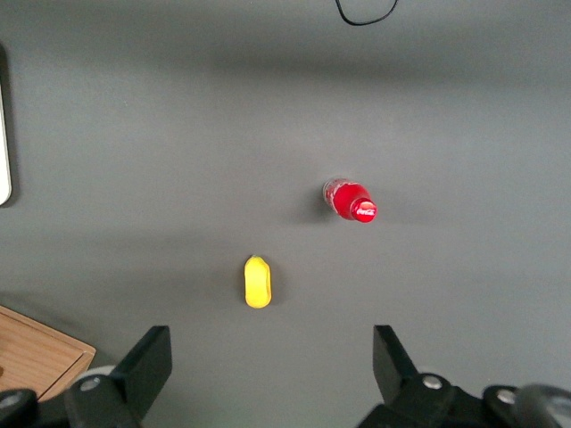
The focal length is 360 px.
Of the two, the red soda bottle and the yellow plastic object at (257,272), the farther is the yellow plastic object.
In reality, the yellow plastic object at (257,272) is 40mm wide.
